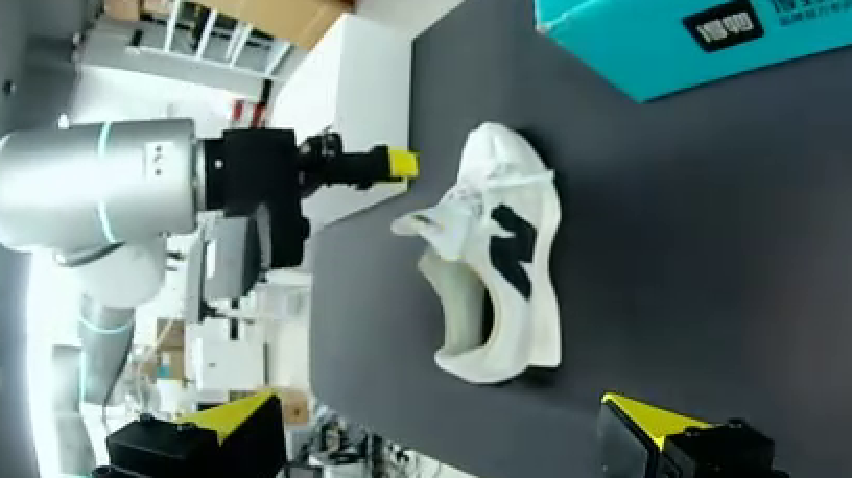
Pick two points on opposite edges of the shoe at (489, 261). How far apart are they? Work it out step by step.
Actual size ≈ 22.4 cm
Edges: (460, 161), (521, 369)
Size in pixels = √((521 - 460)² + (369 - 161)²) = 217 px
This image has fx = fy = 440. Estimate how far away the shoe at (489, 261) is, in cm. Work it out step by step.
Distance = focal length × actual size / size in pixels = 440 × 22.4 / 217 = 45.4 cm
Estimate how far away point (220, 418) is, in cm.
8.7
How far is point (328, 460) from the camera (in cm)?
191.5
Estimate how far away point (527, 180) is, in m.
0.45
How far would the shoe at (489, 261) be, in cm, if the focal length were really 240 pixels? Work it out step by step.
Distance = focal length × actual size / size in pixels = 240 × 22.4 / 217 = 24.8 cm
